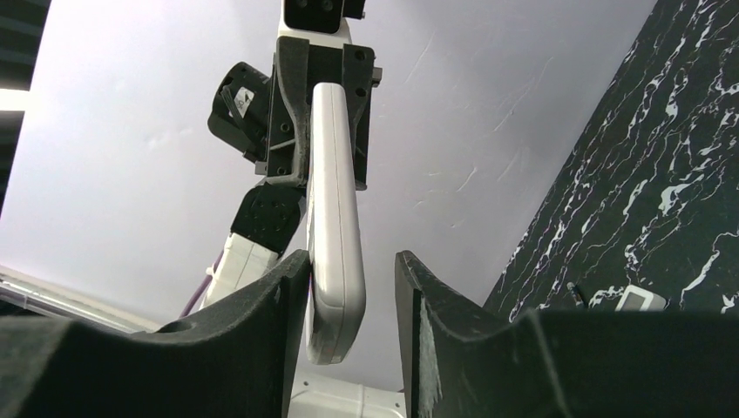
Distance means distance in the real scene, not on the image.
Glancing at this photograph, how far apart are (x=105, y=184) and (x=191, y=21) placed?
347mm

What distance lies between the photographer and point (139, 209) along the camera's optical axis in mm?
731

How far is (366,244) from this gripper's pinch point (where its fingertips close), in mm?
610

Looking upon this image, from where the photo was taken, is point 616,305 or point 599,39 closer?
point 616,305

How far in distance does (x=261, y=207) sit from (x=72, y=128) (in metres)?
0.583

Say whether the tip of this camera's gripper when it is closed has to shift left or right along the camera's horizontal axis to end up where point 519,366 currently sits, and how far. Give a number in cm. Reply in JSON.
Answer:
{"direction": "right", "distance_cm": 2.3}

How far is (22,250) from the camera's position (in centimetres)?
75.1

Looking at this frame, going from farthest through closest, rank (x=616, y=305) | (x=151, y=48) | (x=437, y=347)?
(x=151, y=48), (x=616, y=305), (x=437, y=347)

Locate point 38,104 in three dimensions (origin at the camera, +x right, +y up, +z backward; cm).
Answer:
(-60.5, 19.9, -68.2)

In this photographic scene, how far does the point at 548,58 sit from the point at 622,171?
257 millimetres

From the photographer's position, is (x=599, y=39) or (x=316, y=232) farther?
(x=599, y=39)

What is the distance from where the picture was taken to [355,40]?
0.663 metres

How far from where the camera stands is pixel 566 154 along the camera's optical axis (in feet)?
2.313

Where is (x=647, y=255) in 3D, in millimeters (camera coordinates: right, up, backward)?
(328, -51, -442)

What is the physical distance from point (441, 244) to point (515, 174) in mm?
196

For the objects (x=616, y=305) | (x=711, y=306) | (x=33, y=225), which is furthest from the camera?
(x=33, y=225)

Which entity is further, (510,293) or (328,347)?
(510,293)

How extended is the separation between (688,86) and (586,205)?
0.649 ft

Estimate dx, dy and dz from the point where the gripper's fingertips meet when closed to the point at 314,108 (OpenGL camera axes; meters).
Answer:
(-0.019, 0.068, -0.031)

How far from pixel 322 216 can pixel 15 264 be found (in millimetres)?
944

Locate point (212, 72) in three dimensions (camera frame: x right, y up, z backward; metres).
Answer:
(-0.282, 0.250, -0.670)

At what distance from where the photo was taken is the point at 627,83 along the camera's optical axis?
615 mm

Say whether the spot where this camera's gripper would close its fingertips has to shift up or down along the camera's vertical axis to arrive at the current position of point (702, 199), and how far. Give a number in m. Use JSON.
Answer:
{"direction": "up", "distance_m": 0.032}

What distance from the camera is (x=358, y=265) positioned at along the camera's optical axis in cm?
12.6

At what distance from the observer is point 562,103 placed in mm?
691

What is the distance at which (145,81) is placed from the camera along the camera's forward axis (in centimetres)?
67.3

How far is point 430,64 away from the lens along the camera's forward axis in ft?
2.209
